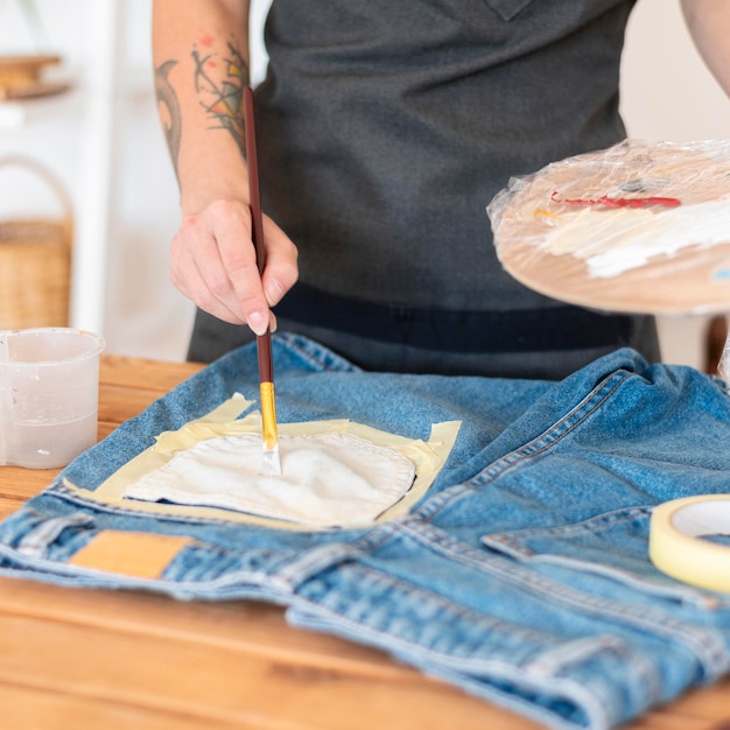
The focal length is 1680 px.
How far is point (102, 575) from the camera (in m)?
0.899
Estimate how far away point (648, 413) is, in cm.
107.9
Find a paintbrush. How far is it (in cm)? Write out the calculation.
Location: (261, 338)
Endpoints: (247, 86), (272, 475)
Size in pixels = sqrt((272 - 247)^2 + (475 - 86)^2) = 390 px
Actual size ≈ 24.0 cm
Depth = focal length * actual size / size in pixels = 1680 * 24.0 / 390 = 103.4 cm
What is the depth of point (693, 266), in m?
0.861
